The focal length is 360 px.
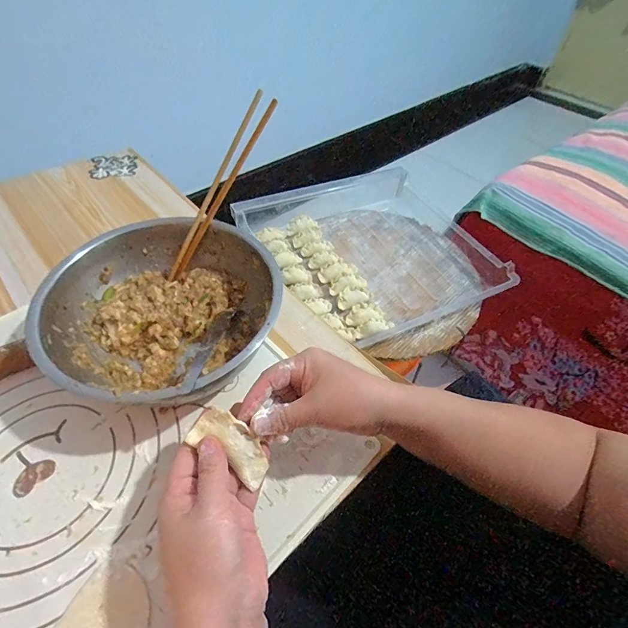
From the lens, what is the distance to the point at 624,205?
72.2 centimetres

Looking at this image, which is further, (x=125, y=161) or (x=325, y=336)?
(x=125, y=161)

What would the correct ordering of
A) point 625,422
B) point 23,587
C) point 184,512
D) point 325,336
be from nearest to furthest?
1. point 184,512
2. point 23,587
3. point 325,336
4. point 625,422

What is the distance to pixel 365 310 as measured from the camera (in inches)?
22.10

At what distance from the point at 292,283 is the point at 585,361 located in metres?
0.605

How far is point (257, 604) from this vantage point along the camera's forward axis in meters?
0.223

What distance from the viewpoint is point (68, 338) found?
1.187ft

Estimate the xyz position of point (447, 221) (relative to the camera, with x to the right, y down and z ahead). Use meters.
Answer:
(0.260, -0.180, 0.703)

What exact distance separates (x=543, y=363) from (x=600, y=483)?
0.549 meters

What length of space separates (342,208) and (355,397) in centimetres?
56.5

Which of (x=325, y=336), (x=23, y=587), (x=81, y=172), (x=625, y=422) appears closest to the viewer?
(x=23, y=587)

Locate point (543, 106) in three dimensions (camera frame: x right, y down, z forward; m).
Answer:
(1.368, -1.236, 2.157)

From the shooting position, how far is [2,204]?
550 millimetres

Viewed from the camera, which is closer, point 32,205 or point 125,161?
point 32,205

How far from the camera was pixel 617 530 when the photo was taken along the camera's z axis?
290 mm

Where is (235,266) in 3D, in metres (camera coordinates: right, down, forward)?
(-0.096, -0.058, 0.443)

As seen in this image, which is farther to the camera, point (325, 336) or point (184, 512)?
point (325, 336)

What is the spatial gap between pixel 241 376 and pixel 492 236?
624 mm

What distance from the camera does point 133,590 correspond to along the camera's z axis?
0.891 ft

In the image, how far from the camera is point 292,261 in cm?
63.3

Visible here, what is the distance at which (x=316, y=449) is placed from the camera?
34.9 cm

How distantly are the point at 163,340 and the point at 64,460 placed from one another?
0.140 m

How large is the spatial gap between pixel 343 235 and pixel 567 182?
49.1 cm
